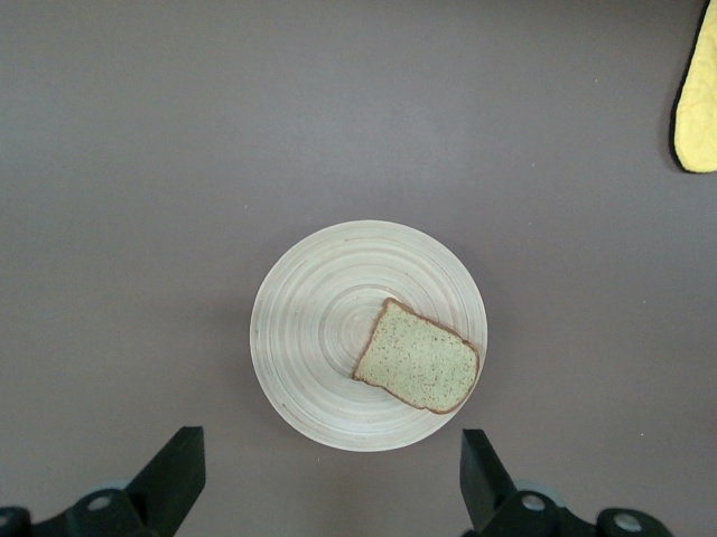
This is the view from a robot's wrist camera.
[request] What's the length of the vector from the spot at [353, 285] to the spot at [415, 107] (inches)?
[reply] I'd say 9.3 in.
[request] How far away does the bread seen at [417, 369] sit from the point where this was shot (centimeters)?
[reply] Somewhere near 54.8 cm.
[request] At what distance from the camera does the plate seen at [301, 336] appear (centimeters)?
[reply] The depth is 56.5 cm.
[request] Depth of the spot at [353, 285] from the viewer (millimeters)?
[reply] Its depth is about 561 mm.
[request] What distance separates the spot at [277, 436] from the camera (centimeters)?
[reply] 60.2 cm from the camera.
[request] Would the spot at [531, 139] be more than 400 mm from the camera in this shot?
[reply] yes
